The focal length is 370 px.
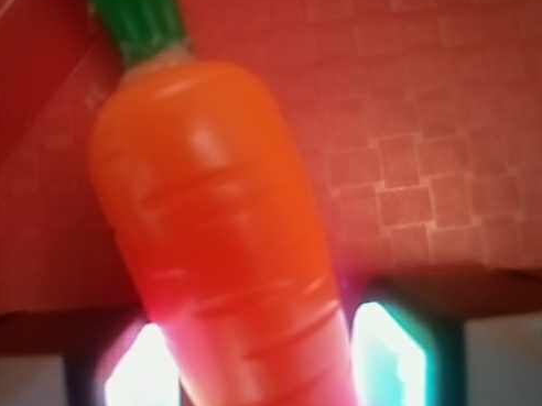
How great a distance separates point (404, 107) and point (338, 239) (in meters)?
0.03

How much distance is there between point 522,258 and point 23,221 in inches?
4.47

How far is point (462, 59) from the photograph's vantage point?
8.1cm

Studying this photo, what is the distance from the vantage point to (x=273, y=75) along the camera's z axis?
8.2 cm

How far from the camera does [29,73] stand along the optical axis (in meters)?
0.07

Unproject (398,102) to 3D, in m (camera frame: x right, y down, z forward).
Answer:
(0.029, -0.023, 0.081)

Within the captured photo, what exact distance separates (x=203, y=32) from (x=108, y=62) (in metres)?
0.02

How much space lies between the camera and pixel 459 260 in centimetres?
7.9

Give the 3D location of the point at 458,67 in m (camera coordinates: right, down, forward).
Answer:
(0.043, -0.031, 0.081)

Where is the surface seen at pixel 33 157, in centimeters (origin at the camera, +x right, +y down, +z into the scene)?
(-5.6, -1.1, 8.2)

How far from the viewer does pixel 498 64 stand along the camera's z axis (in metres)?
0.08

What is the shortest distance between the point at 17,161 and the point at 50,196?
12 mm

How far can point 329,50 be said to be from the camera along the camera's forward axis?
0.08m

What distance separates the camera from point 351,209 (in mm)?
80

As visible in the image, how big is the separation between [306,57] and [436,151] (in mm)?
36

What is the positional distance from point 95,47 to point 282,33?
44mm

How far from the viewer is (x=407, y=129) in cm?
8.1

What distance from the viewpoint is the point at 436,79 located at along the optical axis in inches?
3.20
